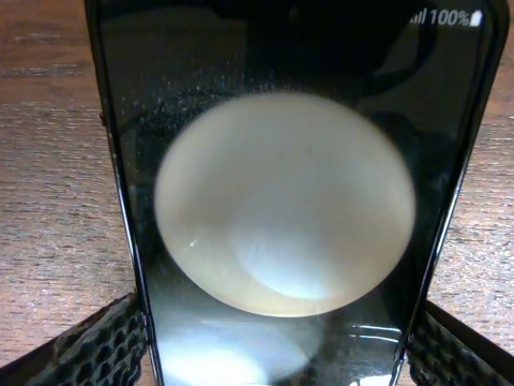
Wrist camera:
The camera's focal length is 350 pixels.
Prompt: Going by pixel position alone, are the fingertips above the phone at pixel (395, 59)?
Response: no

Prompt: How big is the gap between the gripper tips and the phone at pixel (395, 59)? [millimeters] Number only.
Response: 70

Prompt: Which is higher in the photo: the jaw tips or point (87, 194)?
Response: point (87, 194)

